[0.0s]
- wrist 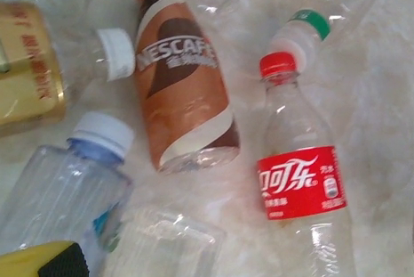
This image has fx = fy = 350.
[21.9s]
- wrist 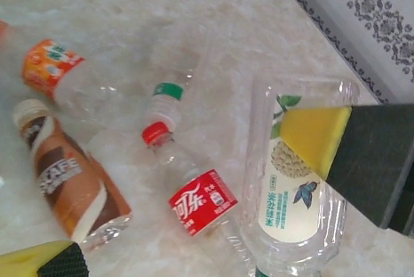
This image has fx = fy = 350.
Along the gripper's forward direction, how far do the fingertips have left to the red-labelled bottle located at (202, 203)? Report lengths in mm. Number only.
216
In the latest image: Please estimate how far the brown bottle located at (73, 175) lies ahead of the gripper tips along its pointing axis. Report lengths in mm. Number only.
193
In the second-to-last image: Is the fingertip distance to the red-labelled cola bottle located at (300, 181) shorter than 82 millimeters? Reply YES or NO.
NO
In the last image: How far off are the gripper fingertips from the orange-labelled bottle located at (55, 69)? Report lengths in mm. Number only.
346
